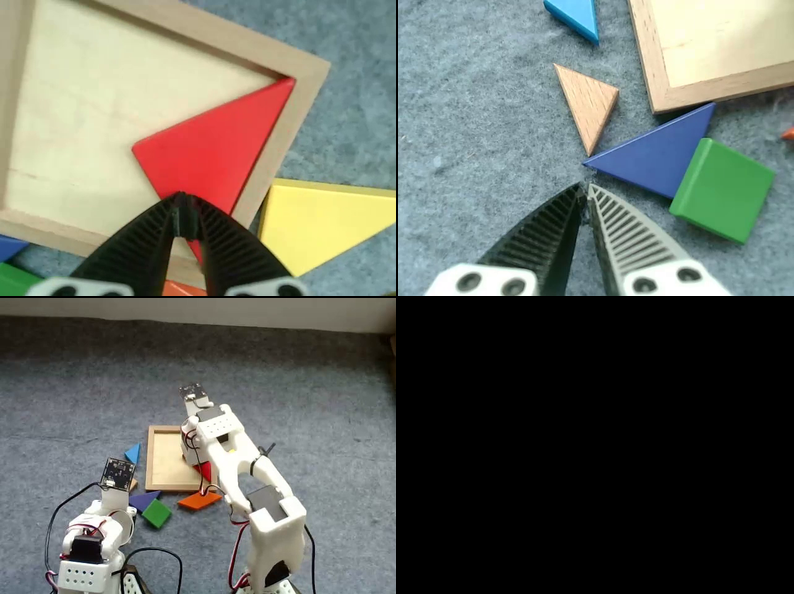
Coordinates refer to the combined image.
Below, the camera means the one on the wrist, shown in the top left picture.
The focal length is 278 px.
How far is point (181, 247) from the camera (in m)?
0.139
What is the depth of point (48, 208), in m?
0.132
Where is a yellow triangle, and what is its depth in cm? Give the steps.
Position in the image: (322, 216)
Edge pixels: (257, 224), (372, 235)
Span in pixels = sqrt((372 - 257)^2 + (235 - 224)^2) = 116 px
Real span ≈ 5.2 cm
Depth = focal length * real span / span in pixels = 278 * 5.2 / 116 = 12.5 cm
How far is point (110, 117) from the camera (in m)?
0.117
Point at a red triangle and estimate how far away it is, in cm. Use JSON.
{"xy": [214, 150], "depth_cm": 11.6}
